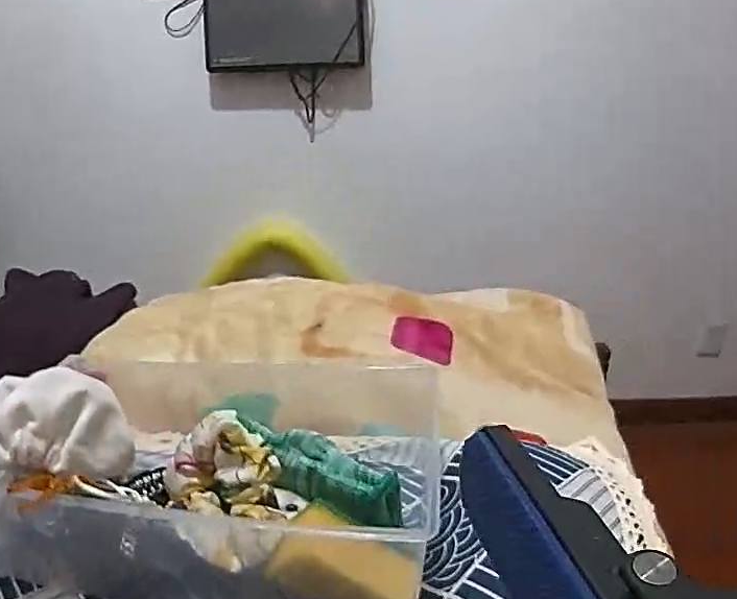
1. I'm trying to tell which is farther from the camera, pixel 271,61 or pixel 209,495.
Pixel 271,61.
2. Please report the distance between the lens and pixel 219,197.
~1.63 meters.
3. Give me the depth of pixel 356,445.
~0.42 meters.
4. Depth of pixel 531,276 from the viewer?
~1.66 meters.
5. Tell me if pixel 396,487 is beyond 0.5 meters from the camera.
No.
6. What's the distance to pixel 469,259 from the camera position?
~1.66 meters.
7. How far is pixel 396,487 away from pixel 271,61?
~1.33 meters.
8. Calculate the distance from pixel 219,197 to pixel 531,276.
~0.84 meters.
